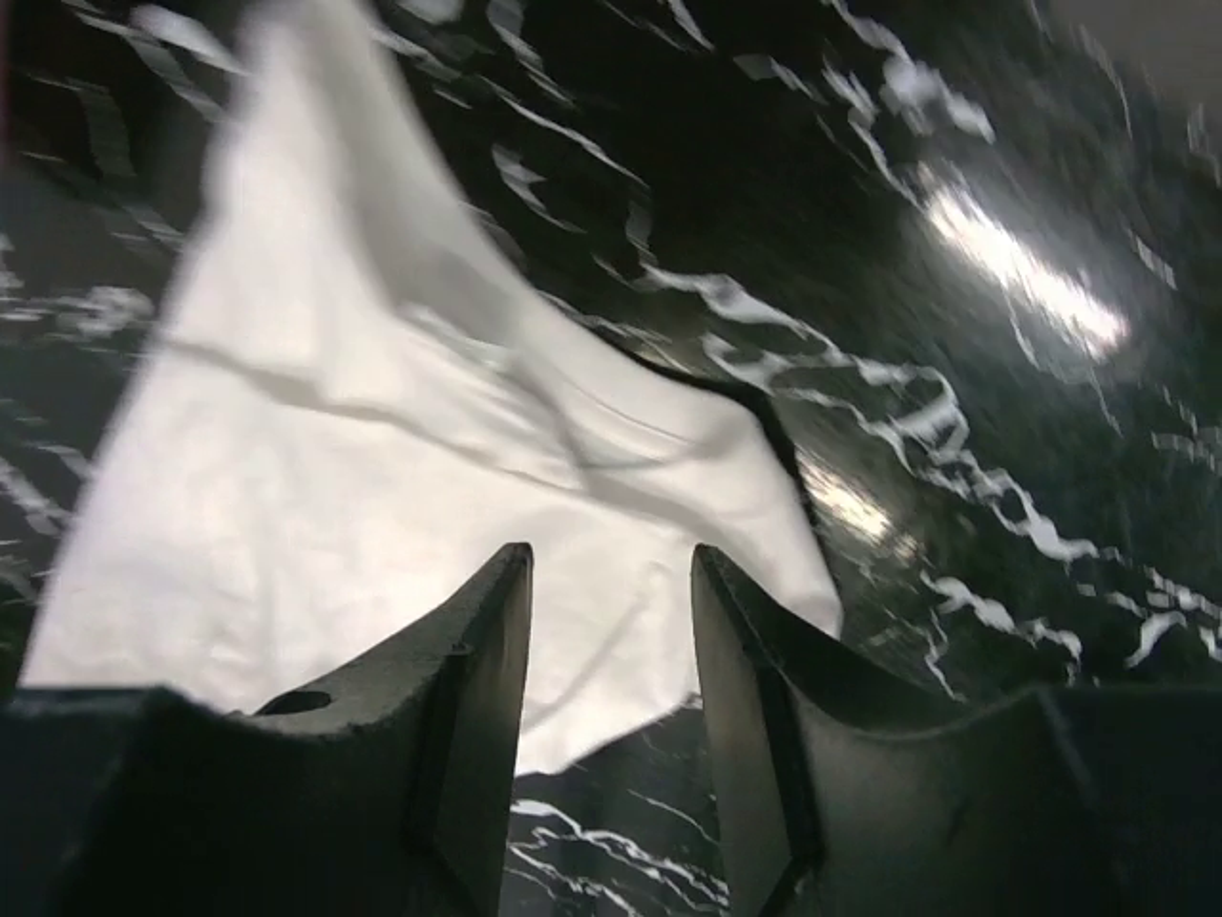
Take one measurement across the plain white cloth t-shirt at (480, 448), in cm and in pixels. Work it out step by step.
Actual span ≈ 24.5 cm
Edges: (161, 332), (826, 575)
Span in the image = sqrt((826 - 161)^2 + (575 - 332)^2) = 708 px
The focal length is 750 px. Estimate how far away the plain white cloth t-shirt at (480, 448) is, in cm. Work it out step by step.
Depth = focal length * actual span / span in the image = 750 * 24.5 / 708 = 26.0 cm
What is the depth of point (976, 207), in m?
0.18
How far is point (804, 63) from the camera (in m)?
0.17
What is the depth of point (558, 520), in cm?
25.2
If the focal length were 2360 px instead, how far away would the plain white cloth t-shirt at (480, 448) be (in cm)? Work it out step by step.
Depth = focal length * actual span / span in the image = 2360 * 24.5 / 708 = 81.7 cm
